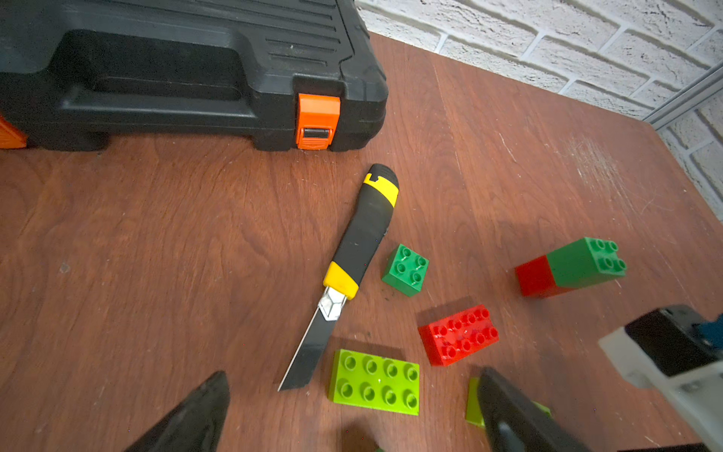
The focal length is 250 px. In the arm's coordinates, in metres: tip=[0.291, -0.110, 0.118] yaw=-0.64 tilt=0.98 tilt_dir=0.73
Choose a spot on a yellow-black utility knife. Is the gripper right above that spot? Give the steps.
Yellow-black utility knife: pixel (357, 250)
Spot straight below the gripper: (315, 376)
Error right in the picture ≈ 0.029 m
Error up in the picture ≈ 0.091 m
Picture right, in the arm's axes = (cos(yaw), sin(yaw)) = (cos(-0.64), sin(-0.64)) = (0.802, -0.597)
Picture up, in the arm's axes = (-sin(yaw), cos(yaw)) = (0.597, 0.802)
Move = error right × picture right + error up × picture up = 0.029 × (0.802, -0.597) + 0.091 × (0.597, 0.802) = (0.078, 0.056) m
Target = tip + move = (0.291, -0.110) + (0.078, 0.056) = (0.369, -0.054) m
Distance to move = √(0.078² + 0.056²) = 0.096 m
Lined up (within 0.02 m)? 0.096 ≥ 0.02, so no
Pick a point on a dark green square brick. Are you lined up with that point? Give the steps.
Dark green square brick: pixel (406, 270)
Spot straight below the gripper: (315, 376)
Error right in the picture ≈ 0.071 m
Error up in the picture ≈ 0.077 m
Picture right, in the arm's axes = (cos(yaw), sin(yaw)) = (cos(-0.64), sin(-0.64)) = (0.802, -0.597)
Picture up, in the arm's axes = (-sin(yaw), cos(yaw)) = (0.597, 0.802)
Move = error right × picture right + error up × picture up = 0.071 × (0.802, -0.597) + 0.077 × (0.597, 0.802) = (0.103, 0.019) m
Target = tip + move = (0.291, -0.110) + (0.103, 0.019) = (0.394, -0.091) m
Distance to move = √(0.103² + 0.019²) = 0.105 m
Lined up (within 0.02 m)? 0.105 ≥ 0.02, so no
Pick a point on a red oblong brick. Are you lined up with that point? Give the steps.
Red oblong brick: pixel (458, 335)
Spot straight below the gripper: (315, 376)
Error right in the picture ≈ 0.119 m
Error up in the picture ≈ 0.028 m
Picture right, in the arm's axes = (cos(yaw), sin(yaw)) = (cos(-0.64), sin(-0.64)) = (0.802, -0.597)
Picture up, in the arm's axes = (-sin(yaw), cos(yaw)) = (0.597, 0.802)
Move = error right × picture right + error up × picture up = 0.119 × (0.802, -0.597) + 0.028 × (0.597, 0.802) = (0.112, -0.049) m
Target = tip + move = (0.291, -0.110) + (0.112, -0.049) = (0.403, -0.159) m
Distance to move = √(0.112² + (-0.049)²) = 0.122 m
Lined up (within 0.02 m)? 0.122 ≥ 0.02, so no
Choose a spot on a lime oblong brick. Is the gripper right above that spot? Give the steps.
Lime oblong brick: pixel (375, 381)
Spot straight below the gripper: (315, 376)
Error right in the picture ≈ 0.040 m
Error up in the picture ≈ -0.003 m
Picture right, in the arm's axes = (cos(yaw), sin(yaw)) = (cos(-0.64), sin(-0.64)) = (0.802, -0.597)
Picture up, in the arm's axes = (-sin(yaw), cos(yaw)) = (0.597, 0.802)
Move = error right × picture right + error up × picture up = 0.040 × (0.802, -0.597) + (-0.003) × (0.597, 0.802) = (0.030, -0.026) m
Target = tip + move = (0.291, -0.110) + (0.030, -0.026) = (0.321, -0.136) m
Distance to move = √(0.030² + (-0.026)²) = 0.040 m
Lined up (within 0.02 m)? 0.040 ≥ 0.02, so no
